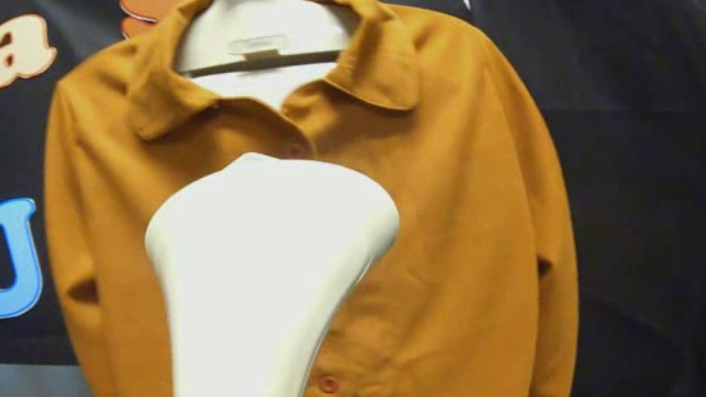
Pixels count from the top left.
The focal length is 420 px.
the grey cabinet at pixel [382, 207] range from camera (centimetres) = Grey cabinet not visible
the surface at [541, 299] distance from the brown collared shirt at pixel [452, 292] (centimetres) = 10.5
